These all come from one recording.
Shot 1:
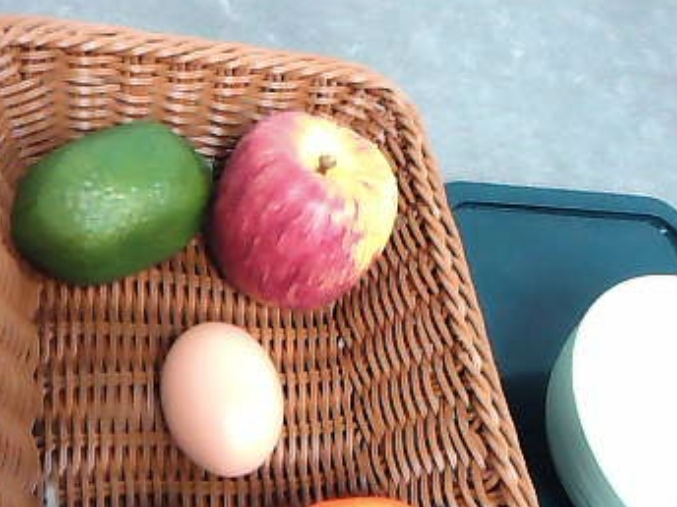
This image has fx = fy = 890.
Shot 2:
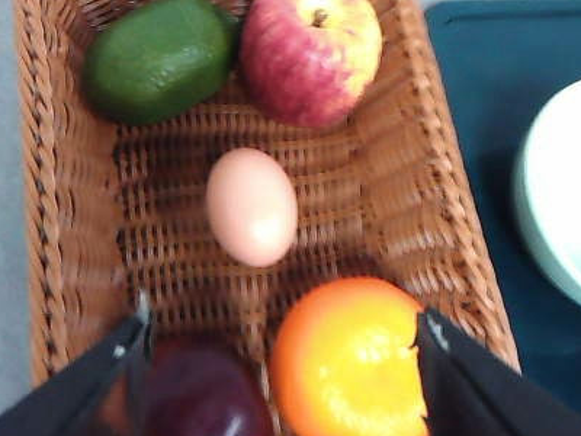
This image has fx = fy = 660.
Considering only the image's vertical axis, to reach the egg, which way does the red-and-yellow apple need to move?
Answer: down
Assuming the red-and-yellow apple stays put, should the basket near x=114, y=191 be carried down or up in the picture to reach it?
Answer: up
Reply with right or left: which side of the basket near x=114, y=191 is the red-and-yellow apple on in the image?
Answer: right
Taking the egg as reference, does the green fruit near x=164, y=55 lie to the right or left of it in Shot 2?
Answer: left
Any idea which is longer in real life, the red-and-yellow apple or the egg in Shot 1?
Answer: red-and-yellow apple
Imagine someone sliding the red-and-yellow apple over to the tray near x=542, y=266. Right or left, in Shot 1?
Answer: right
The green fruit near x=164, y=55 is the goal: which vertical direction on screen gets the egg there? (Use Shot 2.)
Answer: up
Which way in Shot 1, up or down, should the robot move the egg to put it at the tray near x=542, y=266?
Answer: up
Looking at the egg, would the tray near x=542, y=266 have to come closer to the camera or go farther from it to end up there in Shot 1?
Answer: closer
